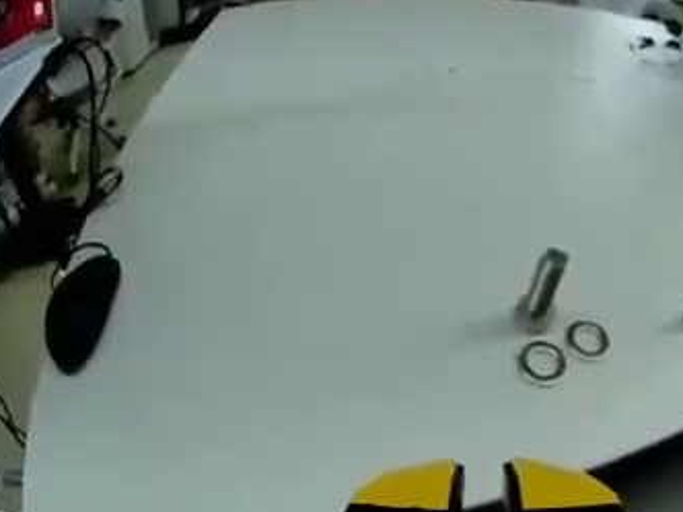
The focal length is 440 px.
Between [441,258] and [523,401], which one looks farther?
[441,258]

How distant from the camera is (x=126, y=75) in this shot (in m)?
2.89

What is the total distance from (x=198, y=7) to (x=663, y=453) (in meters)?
4.42

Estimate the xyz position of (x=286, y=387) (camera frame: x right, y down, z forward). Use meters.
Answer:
(-0.041, 0.088, 0.291)

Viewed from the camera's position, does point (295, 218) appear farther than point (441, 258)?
Yes

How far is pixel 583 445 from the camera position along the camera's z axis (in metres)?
0.23

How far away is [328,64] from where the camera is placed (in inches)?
26.40

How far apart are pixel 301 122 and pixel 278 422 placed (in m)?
0.38

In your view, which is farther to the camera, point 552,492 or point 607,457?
point 607,457

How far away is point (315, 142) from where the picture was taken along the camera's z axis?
0.50m

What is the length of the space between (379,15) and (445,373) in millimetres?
866

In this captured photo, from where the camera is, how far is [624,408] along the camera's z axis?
24.2 cm

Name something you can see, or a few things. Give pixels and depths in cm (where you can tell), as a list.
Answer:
- short steel threaded stud (544,282): 27.0 cm
- black mouse (79,307)
- white table (346,159): 46.9 cm

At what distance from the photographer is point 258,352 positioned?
312mm

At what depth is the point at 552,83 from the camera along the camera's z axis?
60.1 cm

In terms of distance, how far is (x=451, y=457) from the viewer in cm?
24.3

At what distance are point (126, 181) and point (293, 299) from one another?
0.30 m

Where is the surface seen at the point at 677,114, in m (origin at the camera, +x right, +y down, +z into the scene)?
(0.549, -0.256, 0.547)
